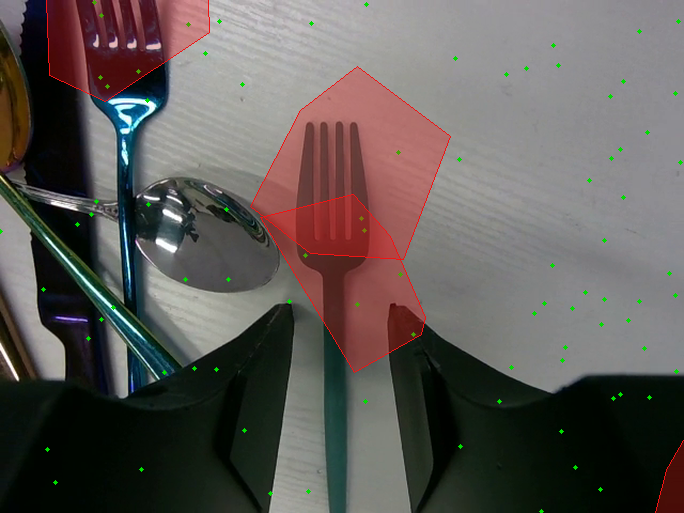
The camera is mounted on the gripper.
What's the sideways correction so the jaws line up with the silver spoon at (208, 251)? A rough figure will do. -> left: 0.04 m
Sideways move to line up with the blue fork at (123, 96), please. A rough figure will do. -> left: 0.07 m
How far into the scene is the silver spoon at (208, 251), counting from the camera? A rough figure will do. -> 0.13 m
